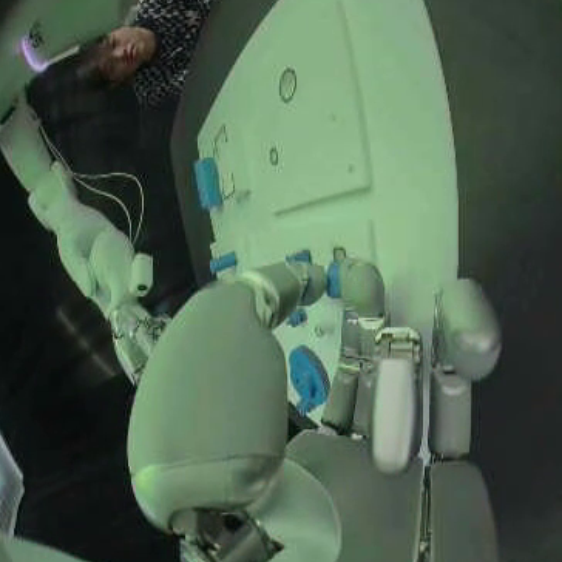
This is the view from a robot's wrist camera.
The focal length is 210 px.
What distance is the surface at [252, 136] from the camera at? -> 20.1 centimeters
Estimate depth: the surface at [437, 210]. -> 9.2 centimeters
Which is closest to the camera between the small pegs at pixel [224, 264] and the surface at [413, 196]? -> The surface at [413, 196]
